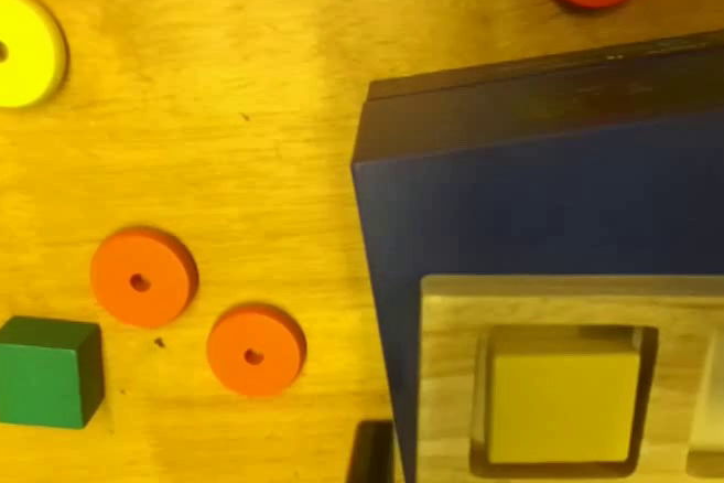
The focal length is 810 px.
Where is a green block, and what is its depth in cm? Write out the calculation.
Pixel: (40, 378)
Endpoints: (41, 425), (50, 319)
Span in pixels = √((50 − 41)² + (425 − 319)²) = 106 px
Physical span ≈ 4.0 cm
Distance = focal length × physical span ÷ span in pixels = 810 × 4.0 ÷ 106 = 30.6 cm
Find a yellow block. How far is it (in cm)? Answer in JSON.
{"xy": [563, 406], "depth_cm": 18.0}
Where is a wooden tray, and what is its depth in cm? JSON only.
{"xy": [674, 396], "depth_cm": 17.9}
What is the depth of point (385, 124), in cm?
20.2
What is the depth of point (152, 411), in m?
0.327
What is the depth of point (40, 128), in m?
0.277
